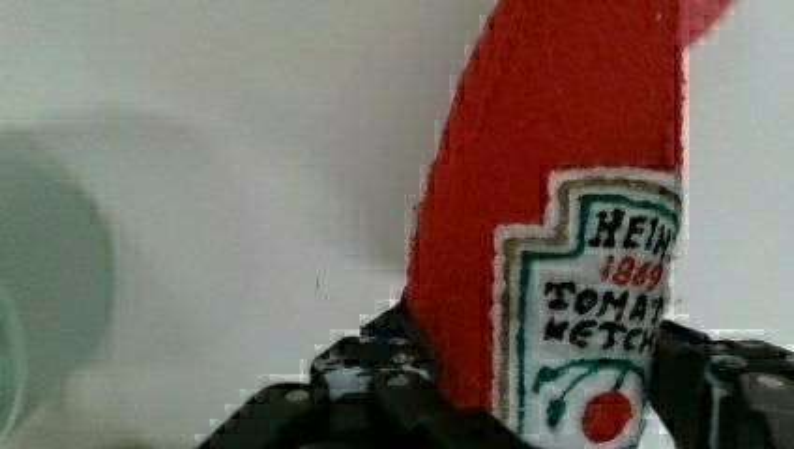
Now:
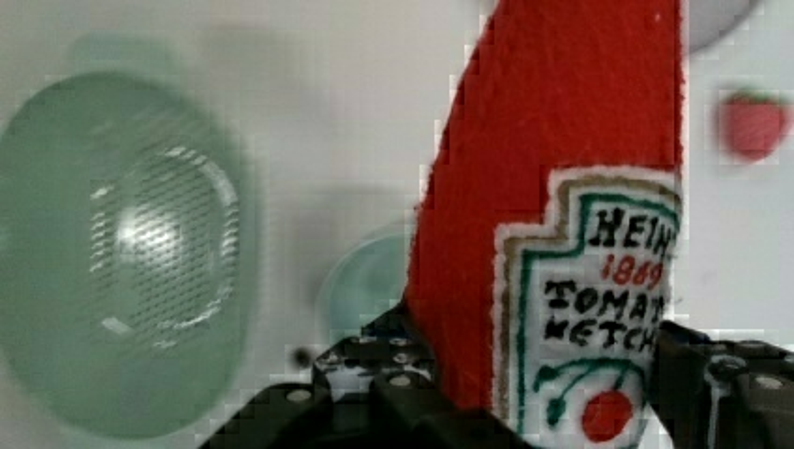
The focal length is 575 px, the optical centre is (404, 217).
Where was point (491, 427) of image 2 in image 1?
on the gripper
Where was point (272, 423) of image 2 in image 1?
on the gripper
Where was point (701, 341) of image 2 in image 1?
on the gripper
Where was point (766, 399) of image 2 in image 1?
on the gripper
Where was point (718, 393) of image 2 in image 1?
on the gripper
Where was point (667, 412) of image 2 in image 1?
on the gripper
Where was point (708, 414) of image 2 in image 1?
on the gripper
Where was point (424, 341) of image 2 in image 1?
on the gripper
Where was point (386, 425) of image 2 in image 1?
on the gripper
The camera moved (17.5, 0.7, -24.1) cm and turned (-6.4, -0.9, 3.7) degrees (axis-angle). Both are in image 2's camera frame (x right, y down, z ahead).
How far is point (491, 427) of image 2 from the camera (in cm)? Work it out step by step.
Same point in image 1: it moves with the camera, so can't triangulate
Depth ≈ 8.6 cm
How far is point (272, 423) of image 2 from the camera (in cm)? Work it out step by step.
Same point in image 1: it moves with the camera, so can't triangulate
Depth ≈ 9.5 cm
